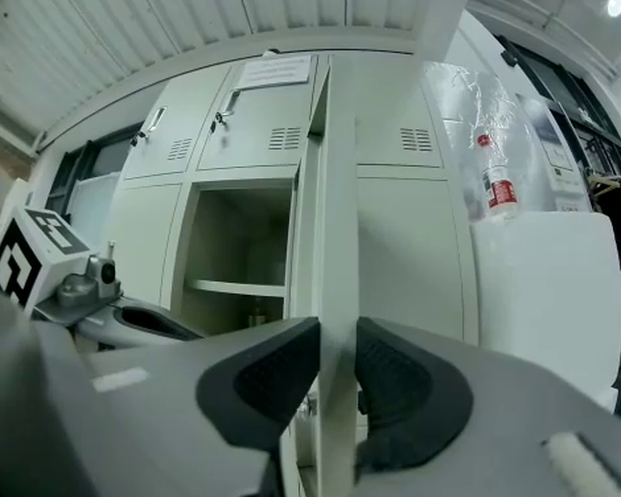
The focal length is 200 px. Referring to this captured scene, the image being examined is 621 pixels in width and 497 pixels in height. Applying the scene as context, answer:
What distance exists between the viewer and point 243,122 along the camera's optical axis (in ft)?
1.379

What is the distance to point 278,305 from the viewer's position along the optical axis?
721mm

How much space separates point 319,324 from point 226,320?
1.862 feet

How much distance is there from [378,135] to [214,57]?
168.8cm

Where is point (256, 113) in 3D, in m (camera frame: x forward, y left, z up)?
(0.420, 0.141, 0.326)

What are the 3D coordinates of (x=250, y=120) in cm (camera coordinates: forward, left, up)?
(41.8, 15.3, 30.0)

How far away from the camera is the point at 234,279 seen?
2.152 feet

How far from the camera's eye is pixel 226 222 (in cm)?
57.5

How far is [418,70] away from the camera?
385 mm

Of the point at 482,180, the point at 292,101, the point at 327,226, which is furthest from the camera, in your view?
the point at 292,101

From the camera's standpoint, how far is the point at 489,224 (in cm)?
27.5

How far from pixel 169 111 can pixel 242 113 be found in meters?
0.292

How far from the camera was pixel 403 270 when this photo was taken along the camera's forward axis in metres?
0.316

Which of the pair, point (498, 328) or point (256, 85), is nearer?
point (498, 328)

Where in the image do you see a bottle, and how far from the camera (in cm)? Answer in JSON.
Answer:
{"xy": [497, 169], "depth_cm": 30.9}

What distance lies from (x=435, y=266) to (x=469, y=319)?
118mm

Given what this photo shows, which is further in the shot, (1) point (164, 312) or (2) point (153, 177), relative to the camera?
(2) point (153, 177)

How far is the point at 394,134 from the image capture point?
1.178ft
